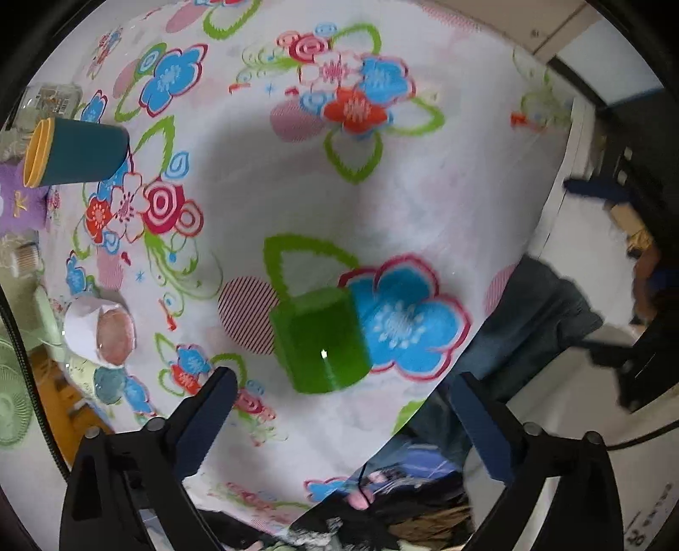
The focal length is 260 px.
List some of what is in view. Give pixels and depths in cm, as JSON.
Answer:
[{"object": "translucent green cup", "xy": [321, 341], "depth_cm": 12.6}, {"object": "flowered tablecloth", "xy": [445, 190], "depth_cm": 13.9}]

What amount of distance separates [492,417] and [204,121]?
24.2cm

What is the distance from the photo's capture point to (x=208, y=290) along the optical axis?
7.17 inches

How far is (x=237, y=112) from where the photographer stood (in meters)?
0.139

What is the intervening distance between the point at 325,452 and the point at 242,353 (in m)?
0.123

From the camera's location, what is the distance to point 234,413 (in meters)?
0.218

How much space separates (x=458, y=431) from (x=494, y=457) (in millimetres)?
348

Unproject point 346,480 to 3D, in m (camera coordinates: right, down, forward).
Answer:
(0.004, 0.196, 0.227)

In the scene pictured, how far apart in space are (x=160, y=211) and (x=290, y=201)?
118mm

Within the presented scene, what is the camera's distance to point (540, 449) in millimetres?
50

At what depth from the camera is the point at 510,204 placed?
5.25 inches

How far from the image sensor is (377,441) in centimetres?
20.2

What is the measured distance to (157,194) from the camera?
6.49 inches

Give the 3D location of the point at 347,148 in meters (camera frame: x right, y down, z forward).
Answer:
(0.003, -0.089, 0.140)

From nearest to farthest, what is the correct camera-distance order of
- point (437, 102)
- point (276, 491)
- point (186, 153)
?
point (437, 102) → point (186, 153) → point (276, 491)

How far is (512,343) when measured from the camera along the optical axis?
0.947ft

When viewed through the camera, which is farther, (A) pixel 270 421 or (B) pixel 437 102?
(A) pixel 270 421

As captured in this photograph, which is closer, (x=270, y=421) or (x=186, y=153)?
(x=186, y=153)
